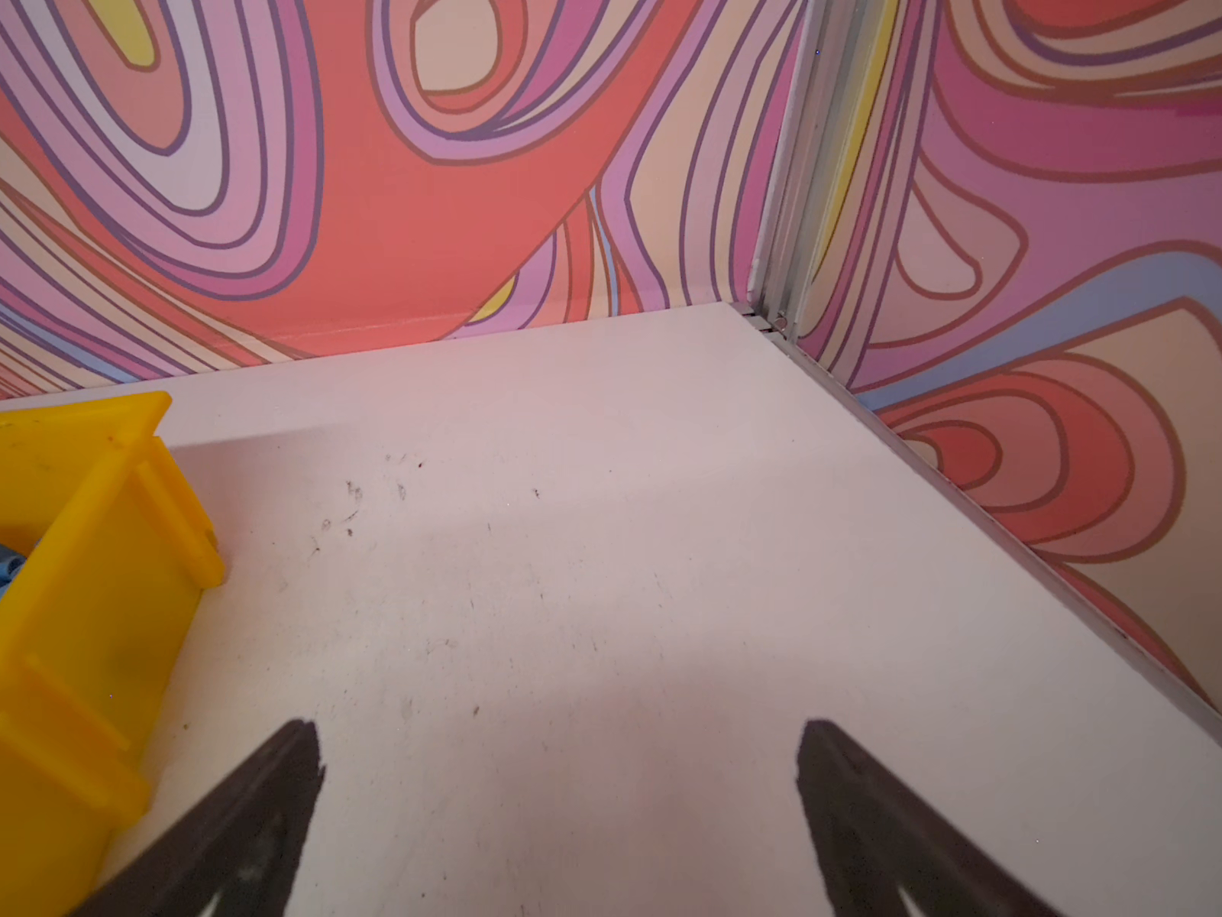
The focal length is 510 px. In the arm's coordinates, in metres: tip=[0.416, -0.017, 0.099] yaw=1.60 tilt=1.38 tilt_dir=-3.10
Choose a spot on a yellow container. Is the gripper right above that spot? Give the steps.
Yellow container: pixel (17, 781)
Going straight down, the gripper lands at: (560, 903)
Offset right in the picture ≈ -0.134 m
Offset up in the picture ≈ 0.012 m
Picture right, in the arm's axes = (cos(yaw), sin(yaw)) = (cos(1.60), sin(1.60)) = (-0.029, 1.000)
Picture up, in the arm's axes = (-sin(yaw), cos(yaw)) = (-1.000, -0.029)
Move = offset right × picture right + offset up × picture up = -0.134 × (-0.029, 1.000) + 0.012 × (-1.000, -0.029) = (-0.008, -0.134) m
Target = tip + move = (0.416, -0.017) + (-0.008, -0.134) = (0.408, -0.151) m
Distance to move = √((-0.008)² + (-0.134)²) = 0.134 m
Lined up (within 0.02 m)? 0.134 ≥ 0.02, so no
